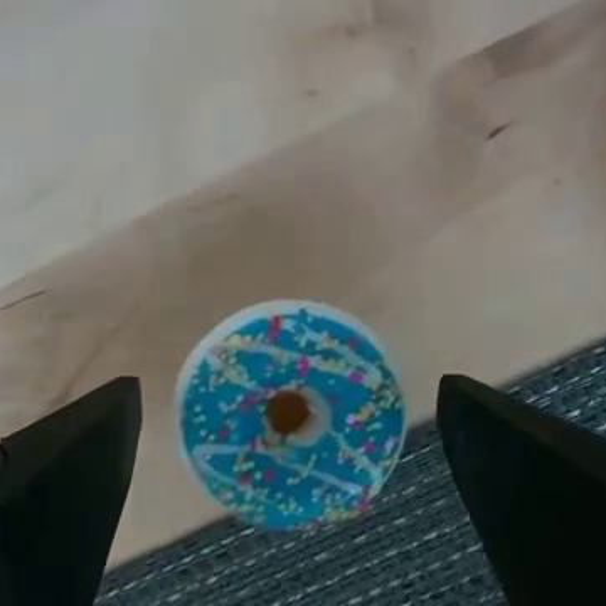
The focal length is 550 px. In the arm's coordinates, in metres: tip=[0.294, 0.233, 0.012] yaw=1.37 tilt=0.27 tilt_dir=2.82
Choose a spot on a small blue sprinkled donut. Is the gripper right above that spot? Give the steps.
Small blue sprinkled donut: pixel (288, 414)
Where the gripper would land: (295, 403)
Error right in the picture: about -0.002 m
Error up in the picture: about -0.001 m
Picture right, in the arm's axes = (cos(yaw), sin(yaw)) = (cos(1.37), sin(1.37)) = (0.199, 0.980)
Picture up, in the arm's axes = (-sin(yaw), cos(yaw)) = (-0.980, 0.199)
Move = error right * picture right + error up * picture up = -0.002 * (0.199, 0.980) + (-0.001) * (-0.980, 0.199) = (0.001, -0.002) m
New position = tip + move = (0.294, 0.233) + (0.001, -0.002) = (0.295, 0.231) m
Length of the move = sqrt(0.001^2 + (-0.002)^2) = 0.002 m
Lined up (within 0.02 m)? 0.002 < 0.02, so yes
